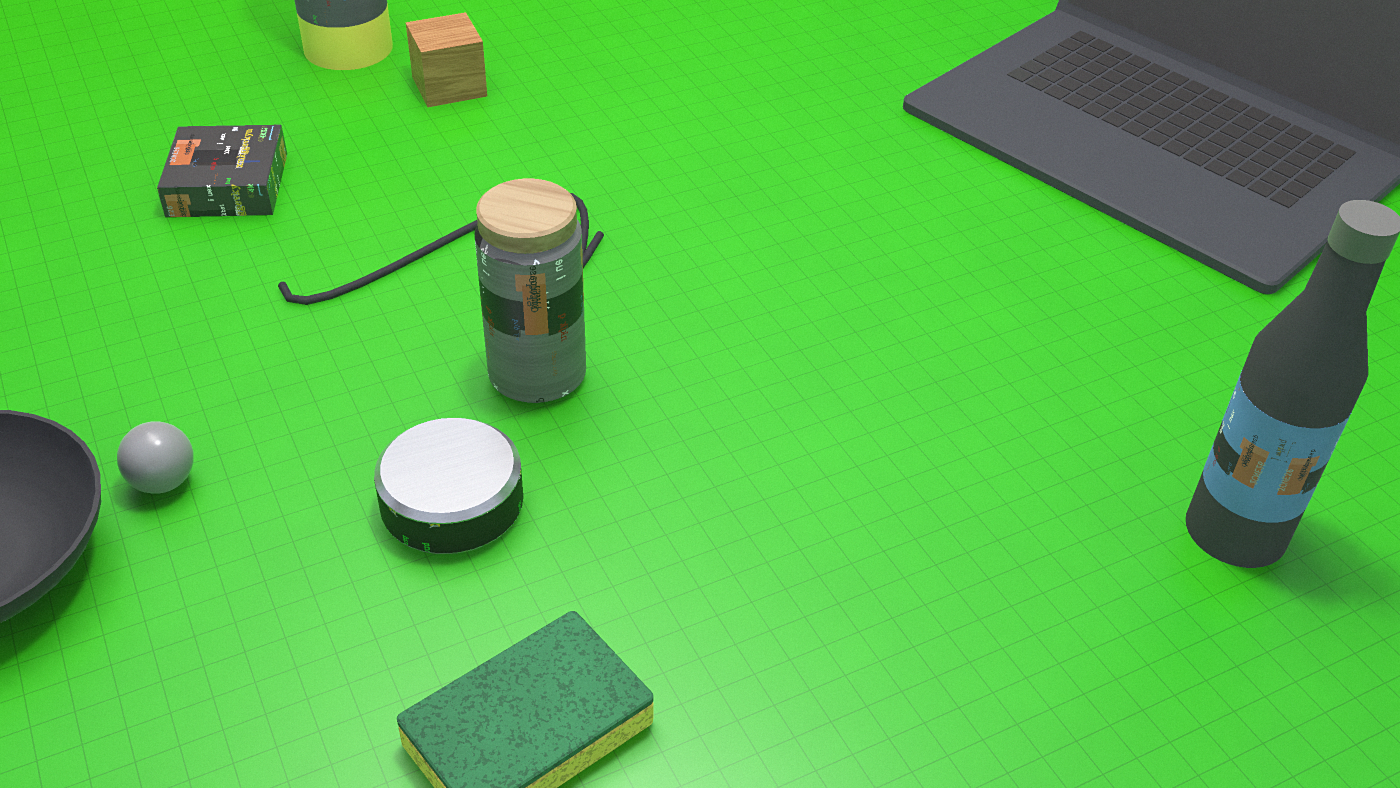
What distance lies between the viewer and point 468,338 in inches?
38.03

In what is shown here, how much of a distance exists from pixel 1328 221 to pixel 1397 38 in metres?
0.175

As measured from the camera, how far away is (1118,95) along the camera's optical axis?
1.195 metres

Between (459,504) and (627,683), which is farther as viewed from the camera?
(459,504)

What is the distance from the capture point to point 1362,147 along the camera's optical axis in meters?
1.150

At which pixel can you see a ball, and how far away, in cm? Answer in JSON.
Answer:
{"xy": [155, 457], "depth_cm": 82.7}

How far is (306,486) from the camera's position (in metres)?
0.863

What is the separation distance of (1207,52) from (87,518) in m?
0.957

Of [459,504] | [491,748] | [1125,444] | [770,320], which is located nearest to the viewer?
[491,748]

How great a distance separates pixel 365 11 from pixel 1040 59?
57.6 centimetres

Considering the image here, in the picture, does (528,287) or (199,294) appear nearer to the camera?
(528,287)

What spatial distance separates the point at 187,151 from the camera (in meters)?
1.069

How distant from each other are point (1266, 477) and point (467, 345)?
1.663ft

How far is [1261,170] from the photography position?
1.119 m

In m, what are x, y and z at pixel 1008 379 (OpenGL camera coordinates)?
(0.206, 0.010, -0.952)

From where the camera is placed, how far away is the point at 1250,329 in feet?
3.271

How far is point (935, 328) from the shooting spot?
98.8 cm

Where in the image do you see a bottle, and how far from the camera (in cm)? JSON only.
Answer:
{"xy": [1293, 398], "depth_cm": 74.9}

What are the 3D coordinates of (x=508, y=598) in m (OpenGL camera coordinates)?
(-0.108, -0.115, -0.805)
